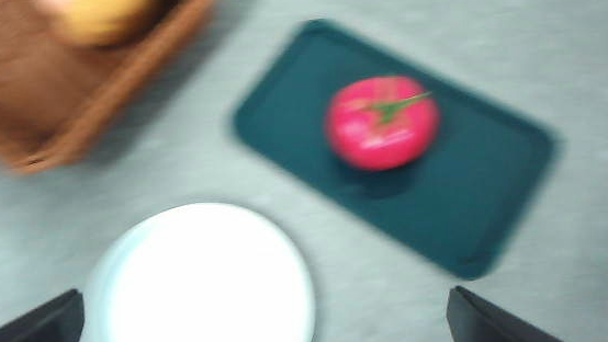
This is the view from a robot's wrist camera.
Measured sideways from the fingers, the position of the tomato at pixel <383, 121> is 9.4 cm right.
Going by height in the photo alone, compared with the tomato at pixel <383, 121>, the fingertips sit lower.
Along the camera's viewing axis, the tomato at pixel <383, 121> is 39.4 cm out.
